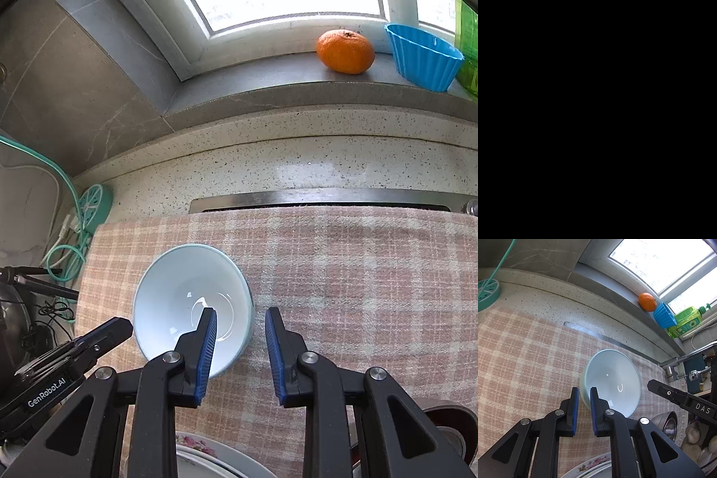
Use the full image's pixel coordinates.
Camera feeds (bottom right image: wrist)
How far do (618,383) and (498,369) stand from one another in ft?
0.66

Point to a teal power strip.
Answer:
(486, 292)

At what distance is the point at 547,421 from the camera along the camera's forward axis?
0.06 m

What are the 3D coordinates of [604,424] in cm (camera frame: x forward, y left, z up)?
(6.9, -0.6, -4.5)

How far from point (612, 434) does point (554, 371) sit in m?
0.14

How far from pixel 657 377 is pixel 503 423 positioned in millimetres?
430

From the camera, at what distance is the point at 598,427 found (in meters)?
0.07

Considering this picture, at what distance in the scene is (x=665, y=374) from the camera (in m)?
0.40

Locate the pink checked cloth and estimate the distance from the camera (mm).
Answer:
[513,353], 144 mm

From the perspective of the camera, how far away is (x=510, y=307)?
192 mm

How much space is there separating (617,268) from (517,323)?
375 mm

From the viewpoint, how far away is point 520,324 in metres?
0.17

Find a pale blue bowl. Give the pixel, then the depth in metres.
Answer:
(611, 380), 0.186 metres

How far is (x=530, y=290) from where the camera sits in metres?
0.24

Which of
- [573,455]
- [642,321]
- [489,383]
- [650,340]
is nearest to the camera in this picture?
[489,383]

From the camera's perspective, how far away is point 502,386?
118 millimetres

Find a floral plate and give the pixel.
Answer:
(595, 466)

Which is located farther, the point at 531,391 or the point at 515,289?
the point at 515,289

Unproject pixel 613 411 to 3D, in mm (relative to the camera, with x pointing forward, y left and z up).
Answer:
(80, -13, -40)

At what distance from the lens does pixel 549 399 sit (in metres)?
0.15

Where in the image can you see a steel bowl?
[668, 425]

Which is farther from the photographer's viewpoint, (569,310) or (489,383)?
(569,310)
